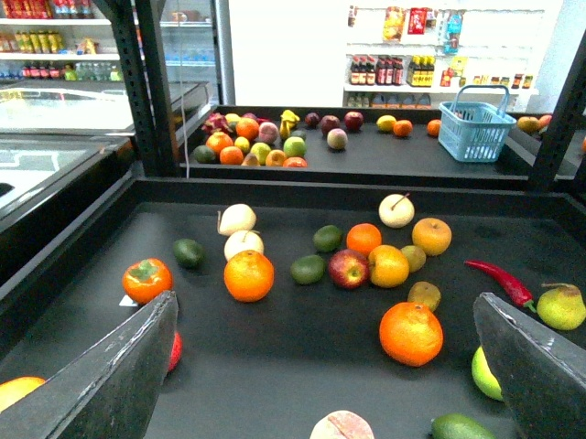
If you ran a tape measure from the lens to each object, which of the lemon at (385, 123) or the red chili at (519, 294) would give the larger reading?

the lemon

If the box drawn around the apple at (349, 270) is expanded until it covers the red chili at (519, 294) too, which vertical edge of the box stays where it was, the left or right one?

left

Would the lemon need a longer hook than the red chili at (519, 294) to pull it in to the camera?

yes

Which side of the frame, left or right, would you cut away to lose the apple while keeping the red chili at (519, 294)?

left

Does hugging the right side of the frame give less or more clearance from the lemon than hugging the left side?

less

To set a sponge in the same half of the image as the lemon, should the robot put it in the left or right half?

right

